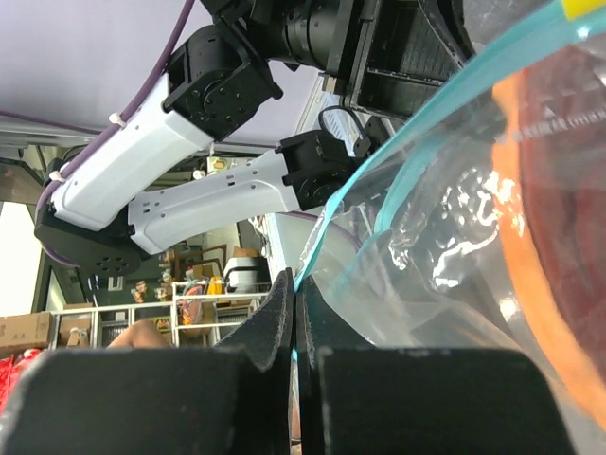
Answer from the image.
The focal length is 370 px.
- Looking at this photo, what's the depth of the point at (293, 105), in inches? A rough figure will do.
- Maybe 30 inches.
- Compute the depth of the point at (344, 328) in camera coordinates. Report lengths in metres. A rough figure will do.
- Roughly 0.09 metres.
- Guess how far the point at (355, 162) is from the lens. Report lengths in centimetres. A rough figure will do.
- 46 centimetres from the camera.
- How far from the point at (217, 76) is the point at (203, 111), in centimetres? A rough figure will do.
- Roughly 3 centimetres in a straight line.
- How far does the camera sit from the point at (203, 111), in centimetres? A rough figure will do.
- Roughly 30 centimetres.
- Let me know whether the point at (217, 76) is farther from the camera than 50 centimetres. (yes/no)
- No
